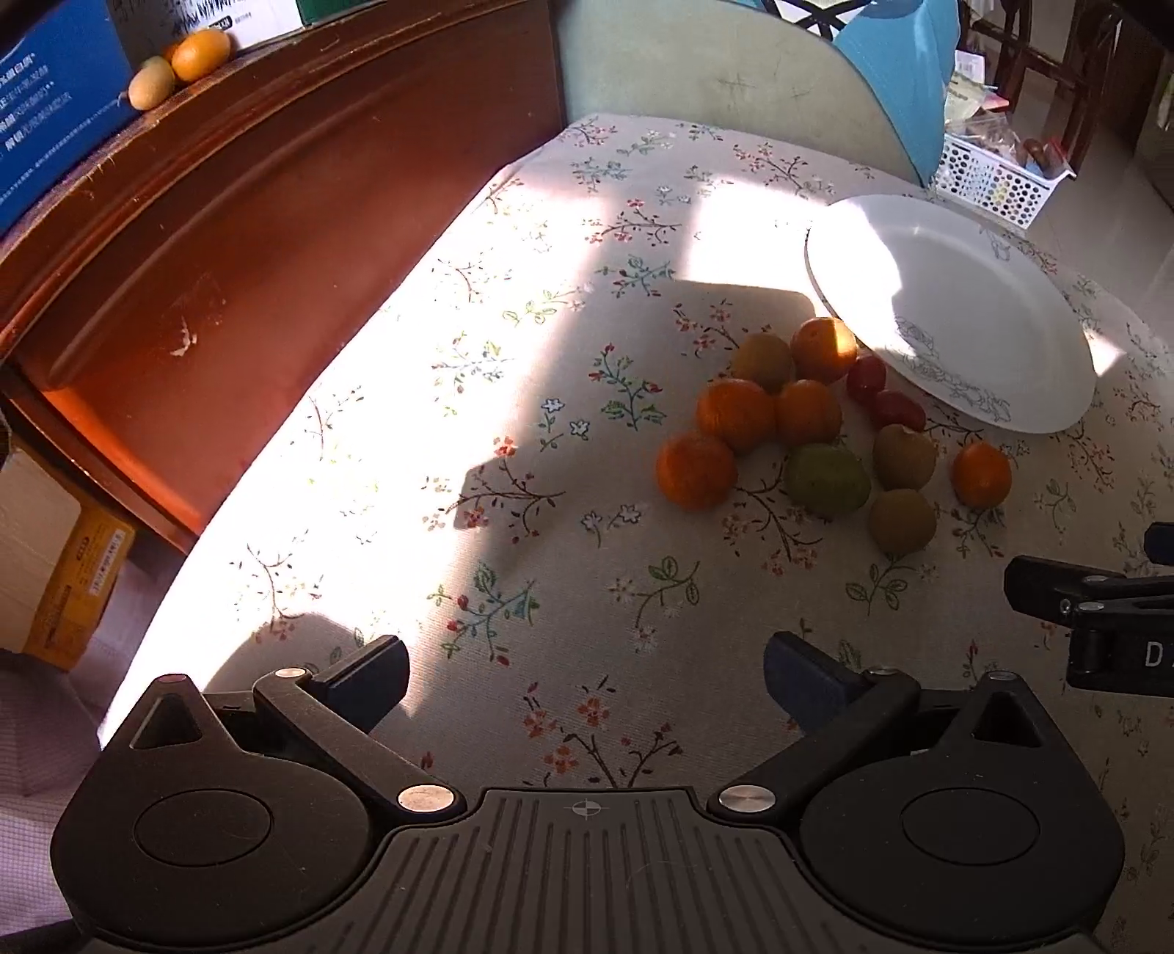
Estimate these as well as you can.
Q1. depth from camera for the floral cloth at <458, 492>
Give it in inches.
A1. Depth: 9.0in.

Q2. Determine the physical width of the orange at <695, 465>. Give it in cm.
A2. Maybe 3.2cm.

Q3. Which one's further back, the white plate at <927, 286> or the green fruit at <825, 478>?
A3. The white plate is deeper.

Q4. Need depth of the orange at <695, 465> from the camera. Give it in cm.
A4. Somewhere near 20.3cm.

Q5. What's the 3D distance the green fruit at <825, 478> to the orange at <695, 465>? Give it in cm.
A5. They're about 5.3cm apart.

